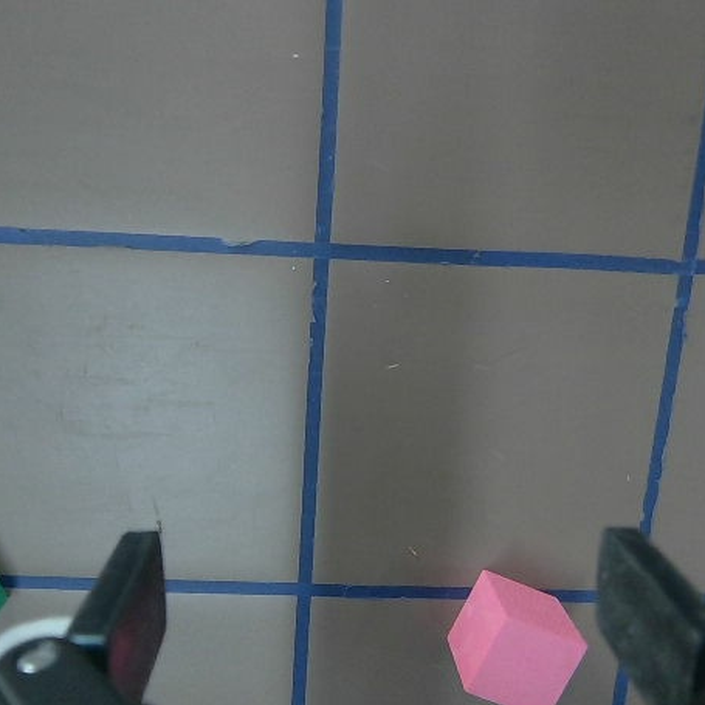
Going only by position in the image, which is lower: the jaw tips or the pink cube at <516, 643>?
the pink cube at <516, 643>
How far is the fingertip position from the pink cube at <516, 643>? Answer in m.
0.340
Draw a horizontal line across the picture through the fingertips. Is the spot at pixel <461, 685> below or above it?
below
